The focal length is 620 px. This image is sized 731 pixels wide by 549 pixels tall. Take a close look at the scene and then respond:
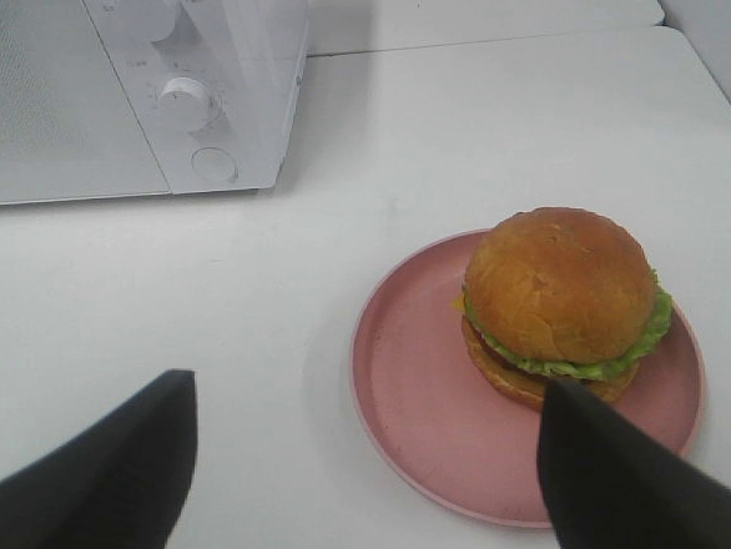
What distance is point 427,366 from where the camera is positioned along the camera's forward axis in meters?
0.41

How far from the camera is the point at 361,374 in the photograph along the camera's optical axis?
0.40 m

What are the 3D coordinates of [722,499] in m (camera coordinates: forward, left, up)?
(0.083, -0.047, -0.030)

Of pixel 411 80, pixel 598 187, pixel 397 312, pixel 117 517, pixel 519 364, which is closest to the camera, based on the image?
pixel 117 517

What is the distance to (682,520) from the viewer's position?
0.08 metres

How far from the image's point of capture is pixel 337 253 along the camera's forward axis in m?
0.49

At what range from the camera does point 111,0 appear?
41.6 cm

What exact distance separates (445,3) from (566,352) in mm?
555

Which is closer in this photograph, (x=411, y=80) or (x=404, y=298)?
(x=404, y=298)

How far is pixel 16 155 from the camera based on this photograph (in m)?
0.52

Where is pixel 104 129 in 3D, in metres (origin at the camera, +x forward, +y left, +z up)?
(0.498, 0.207, 0.116)

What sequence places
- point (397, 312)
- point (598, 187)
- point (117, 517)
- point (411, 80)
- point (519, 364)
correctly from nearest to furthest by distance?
1. point (117, 517)
2. point (519, 364)
3. point (397, 312)
4. point (598, 187)
5. point (411, 80)

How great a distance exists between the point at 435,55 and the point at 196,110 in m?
0.31

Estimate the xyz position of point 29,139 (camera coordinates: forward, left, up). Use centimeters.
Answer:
(50.8, 27.0, 10.9)

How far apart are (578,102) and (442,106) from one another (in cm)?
12.7

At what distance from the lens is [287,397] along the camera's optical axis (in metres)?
0.41

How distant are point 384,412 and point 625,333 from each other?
151mm

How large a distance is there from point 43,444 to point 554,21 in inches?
24.86

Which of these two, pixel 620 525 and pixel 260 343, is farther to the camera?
pixel 260 343

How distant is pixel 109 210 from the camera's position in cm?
56.4

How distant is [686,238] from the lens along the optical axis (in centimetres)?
45.7

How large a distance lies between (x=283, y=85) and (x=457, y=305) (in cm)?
28.8

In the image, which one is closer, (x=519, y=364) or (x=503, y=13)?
(x=519, y=364)
